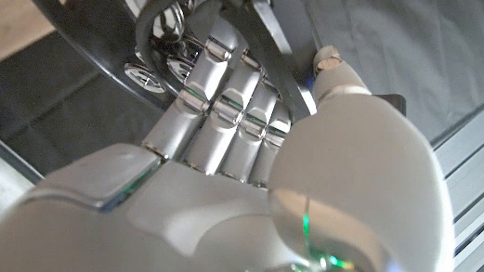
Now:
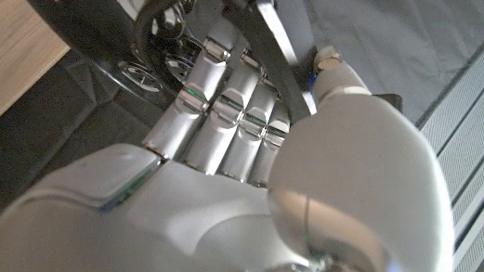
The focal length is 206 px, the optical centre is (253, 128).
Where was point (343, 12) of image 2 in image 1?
[375, 29]
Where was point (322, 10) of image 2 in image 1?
[357, 21]
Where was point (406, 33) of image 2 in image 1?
[427, 65]
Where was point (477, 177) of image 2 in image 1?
[459, 222]
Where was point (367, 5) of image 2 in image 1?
[398, 28]
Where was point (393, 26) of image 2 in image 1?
[417, 55]
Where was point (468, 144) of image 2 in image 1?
[458, 190]
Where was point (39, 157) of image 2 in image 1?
[76, 80]
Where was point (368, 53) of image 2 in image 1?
[388, 73]
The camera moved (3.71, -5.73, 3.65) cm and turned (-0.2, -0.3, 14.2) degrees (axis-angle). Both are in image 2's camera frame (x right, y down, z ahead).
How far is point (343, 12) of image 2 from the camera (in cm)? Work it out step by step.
Same point in image 1: (375, 29)
Lens distortion: small, but non-square pixels can throw off triangulation
Depth ≈ 58.0 cm
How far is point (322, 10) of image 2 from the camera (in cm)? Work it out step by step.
Same point in image 1: (357, 21)
Lens distortion: small, but non-square pixels can throw off triangulation
Depth ≈ 56.1 cm
